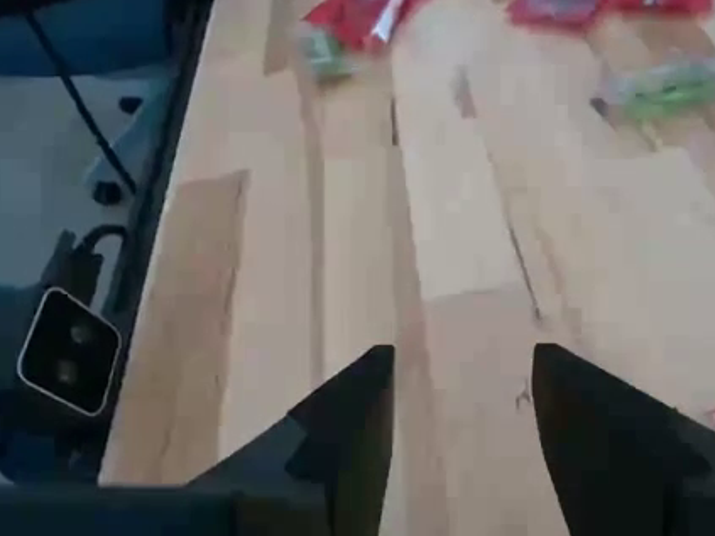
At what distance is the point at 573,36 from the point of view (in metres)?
0.315

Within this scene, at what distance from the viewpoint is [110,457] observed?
23.5 cm

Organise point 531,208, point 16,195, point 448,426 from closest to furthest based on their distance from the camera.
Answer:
point 448,426 < point 531,208 < point 16,195

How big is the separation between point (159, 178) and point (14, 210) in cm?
151.6

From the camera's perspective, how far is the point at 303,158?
31.6 centimetres

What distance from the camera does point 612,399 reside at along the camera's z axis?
7.5 centimetres

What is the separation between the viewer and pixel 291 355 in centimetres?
23.9

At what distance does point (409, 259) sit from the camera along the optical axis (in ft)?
0.825

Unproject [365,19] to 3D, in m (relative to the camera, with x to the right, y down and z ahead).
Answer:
(0.006, -0.168, 0.376)

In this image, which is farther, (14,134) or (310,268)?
(14,134)

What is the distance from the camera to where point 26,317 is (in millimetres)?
221

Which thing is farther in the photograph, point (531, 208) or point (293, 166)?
point (293, 166)

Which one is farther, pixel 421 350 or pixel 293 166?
pixel 293 166

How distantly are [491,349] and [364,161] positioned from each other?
0.439ft

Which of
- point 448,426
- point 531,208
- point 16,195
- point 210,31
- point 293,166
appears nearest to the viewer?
point 448,426

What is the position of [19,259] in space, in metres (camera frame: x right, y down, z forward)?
(-0.844, -0.020, 1.474)

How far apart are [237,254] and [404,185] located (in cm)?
9.1

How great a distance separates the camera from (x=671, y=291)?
204 millimetres

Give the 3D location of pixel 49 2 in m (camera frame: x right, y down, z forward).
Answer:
(-0.290, -0.252, 0.556)

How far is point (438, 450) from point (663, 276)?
0.113 meters

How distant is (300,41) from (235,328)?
23.3cm

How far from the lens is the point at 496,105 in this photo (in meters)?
0.298

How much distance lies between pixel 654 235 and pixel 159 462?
224 millimetres
